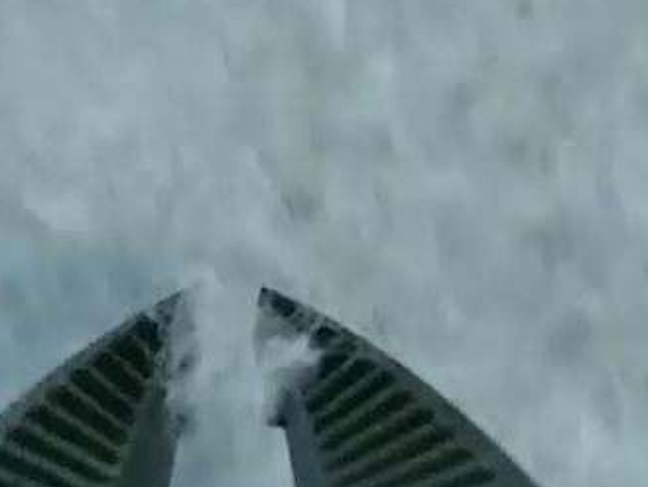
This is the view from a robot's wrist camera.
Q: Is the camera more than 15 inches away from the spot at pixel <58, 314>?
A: No
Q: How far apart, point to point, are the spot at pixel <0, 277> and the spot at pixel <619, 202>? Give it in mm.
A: 114 millimetres
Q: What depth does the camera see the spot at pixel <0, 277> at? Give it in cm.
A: 16.9 centimetres
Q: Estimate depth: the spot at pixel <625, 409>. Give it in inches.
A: 5.9 inches
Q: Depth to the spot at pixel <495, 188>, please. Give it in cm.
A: 16.2 centimetres
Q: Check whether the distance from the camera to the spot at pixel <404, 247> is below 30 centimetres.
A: Yes
